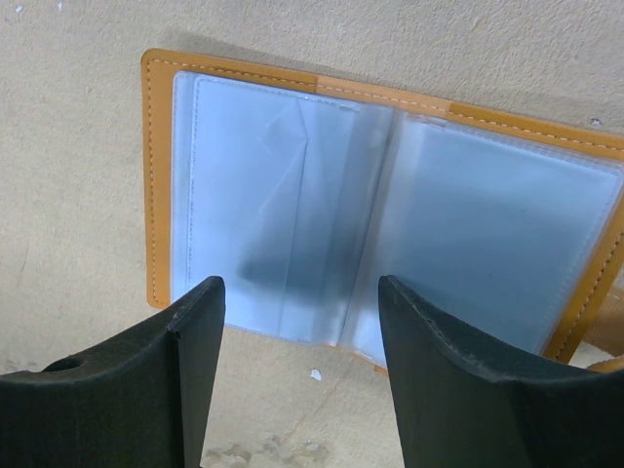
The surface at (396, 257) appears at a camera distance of 14.7 centimetres.
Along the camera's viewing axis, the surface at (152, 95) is 15.1 centimetres out.
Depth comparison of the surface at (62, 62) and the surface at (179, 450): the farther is the surface at (62, 62).
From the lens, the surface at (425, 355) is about 9.2 centimetres away.
